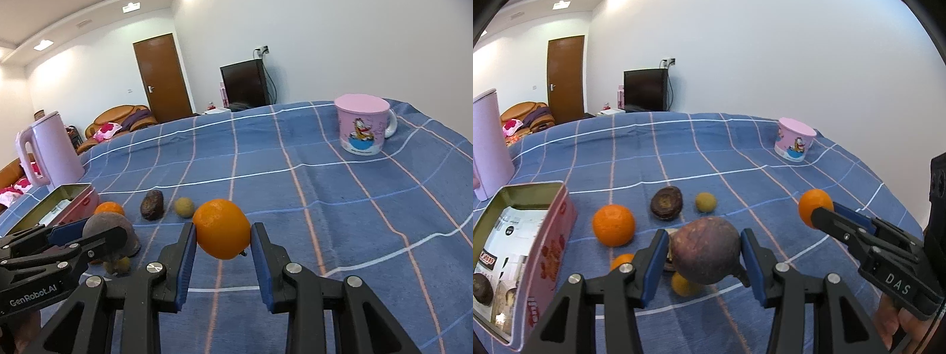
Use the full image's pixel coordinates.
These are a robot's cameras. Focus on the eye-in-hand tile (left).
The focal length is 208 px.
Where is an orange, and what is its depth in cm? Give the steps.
Location: (221, 232)
Edges: (204, 203), (239, 254)
Size in the image = √((239 − 204)² + (254 − 203)²) = 62 px
True size ≈ 3.7 cm
Distance = focal length × true size / size in the image = 208 × 3.7 / 62 = 12.4 cm
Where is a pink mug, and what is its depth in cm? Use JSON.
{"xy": [364, 124], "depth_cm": 25.8}
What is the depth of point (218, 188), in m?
0.298
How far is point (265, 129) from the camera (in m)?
0.405
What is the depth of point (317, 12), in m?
0.848
